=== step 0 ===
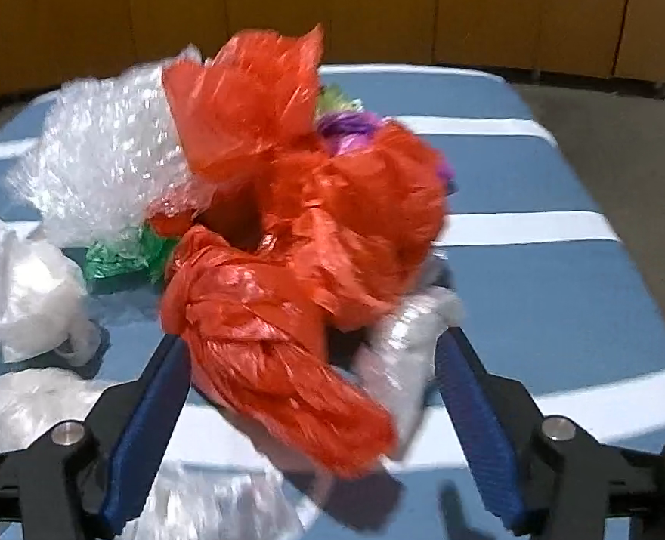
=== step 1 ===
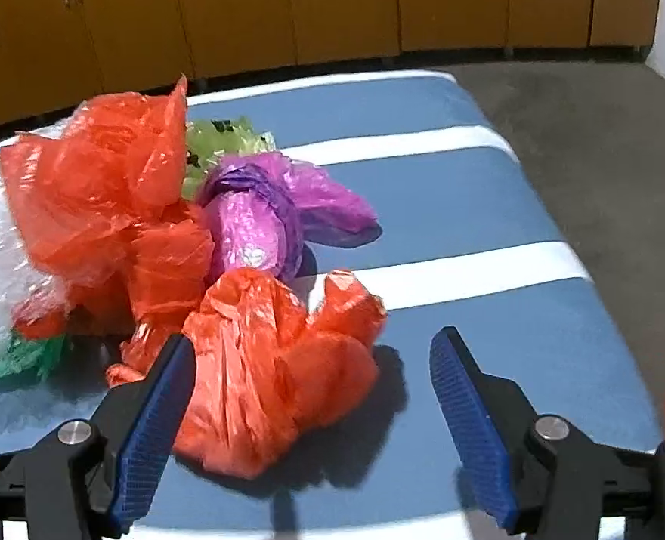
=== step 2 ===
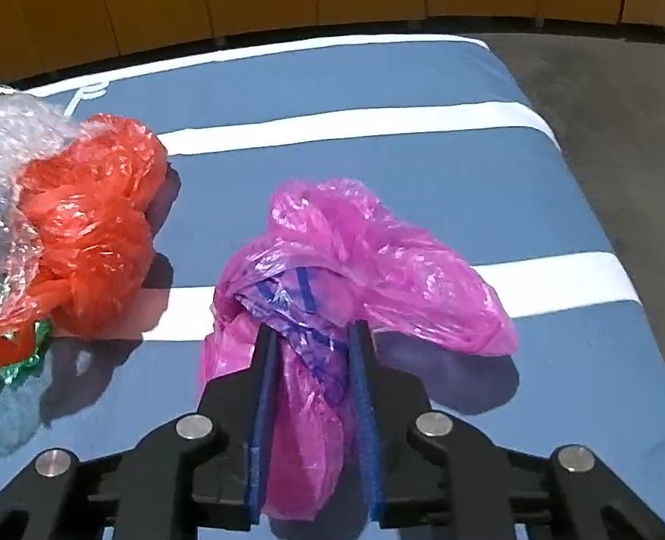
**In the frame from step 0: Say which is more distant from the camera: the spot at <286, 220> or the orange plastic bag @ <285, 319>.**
The spot at <286, 220>.

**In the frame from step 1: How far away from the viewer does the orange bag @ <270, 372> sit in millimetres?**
About 142 millimetres from the camera.

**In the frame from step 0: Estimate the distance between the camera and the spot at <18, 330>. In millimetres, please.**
169 millimetres or so.

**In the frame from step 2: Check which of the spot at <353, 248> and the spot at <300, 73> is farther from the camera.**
That would be the spot at <300, 73>.

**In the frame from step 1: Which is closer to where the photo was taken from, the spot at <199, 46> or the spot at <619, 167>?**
The spot at <619, 167>, it seems.

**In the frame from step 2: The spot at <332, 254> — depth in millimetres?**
Looks like 148 millimetres.

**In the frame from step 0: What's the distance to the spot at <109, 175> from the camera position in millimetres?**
Depth: 211 millimetres.

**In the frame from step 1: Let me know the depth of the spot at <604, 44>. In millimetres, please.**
Looks like 1463 millimetres.

